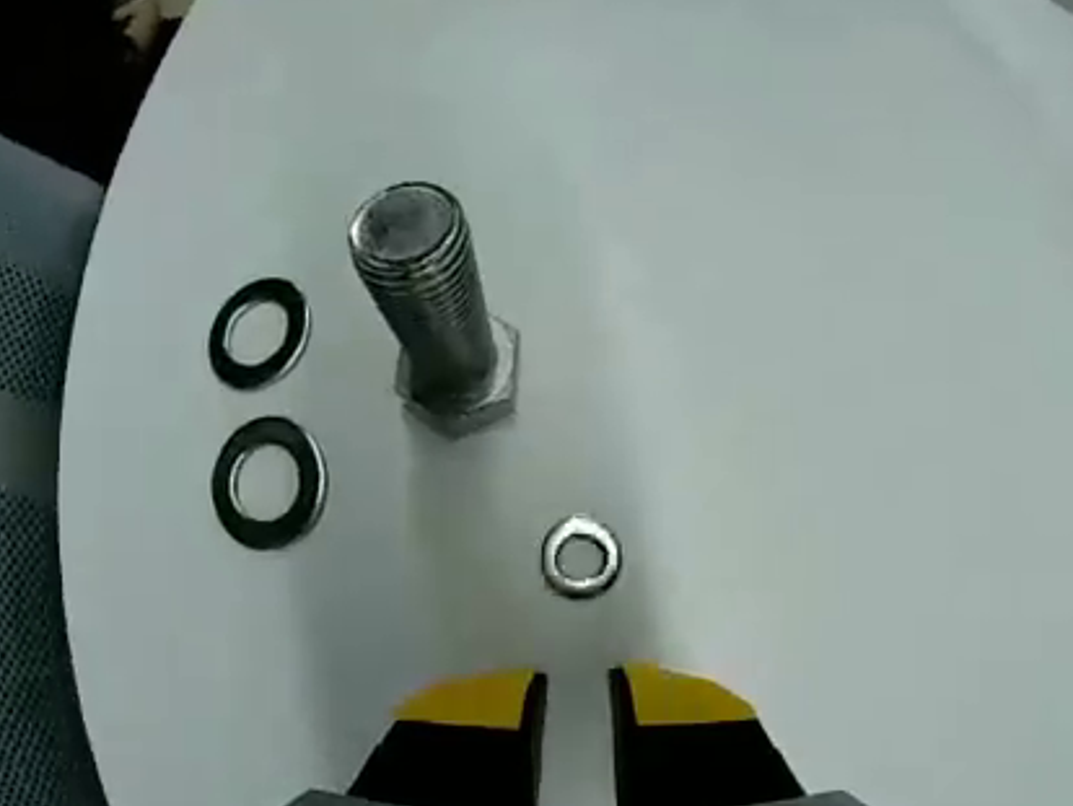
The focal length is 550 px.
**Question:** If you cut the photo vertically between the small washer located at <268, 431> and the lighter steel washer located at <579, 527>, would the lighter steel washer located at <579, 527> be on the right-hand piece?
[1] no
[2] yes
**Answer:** [2]

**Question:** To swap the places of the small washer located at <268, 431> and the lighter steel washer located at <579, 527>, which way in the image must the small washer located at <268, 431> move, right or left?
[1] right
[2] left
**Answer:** [1]

